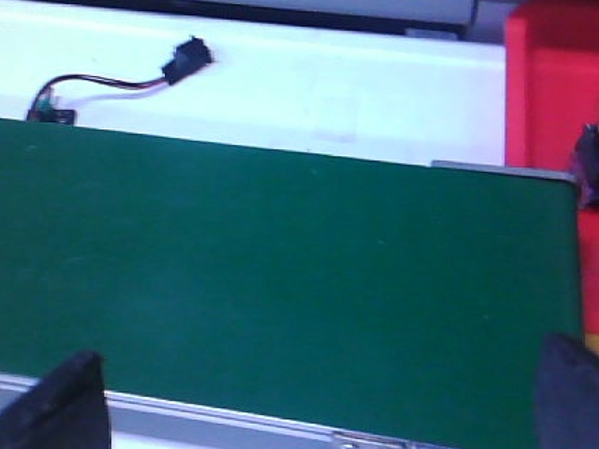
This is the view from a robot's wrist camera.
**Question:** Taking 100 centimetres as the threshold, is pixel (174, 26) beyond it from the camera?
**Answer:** No.

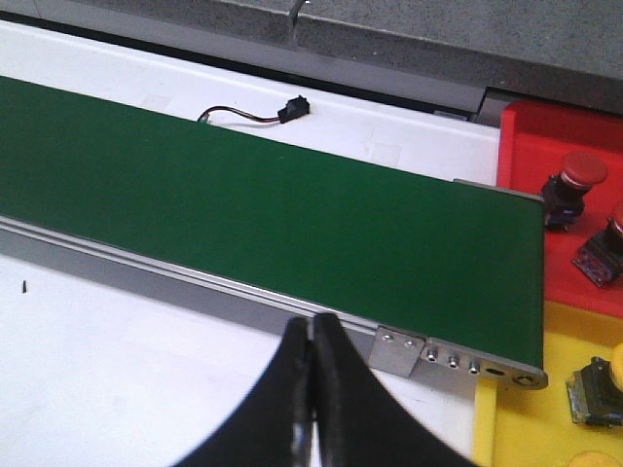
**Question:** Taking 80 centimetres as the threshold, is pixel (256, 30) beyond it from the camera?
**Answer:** No.

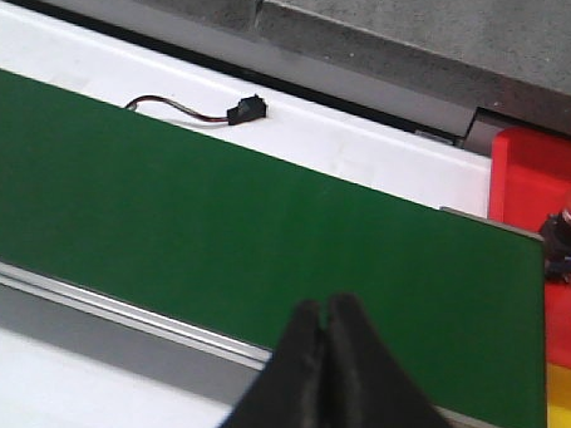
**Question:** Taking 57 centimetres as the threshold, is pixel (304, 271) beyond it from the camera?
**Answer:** No.

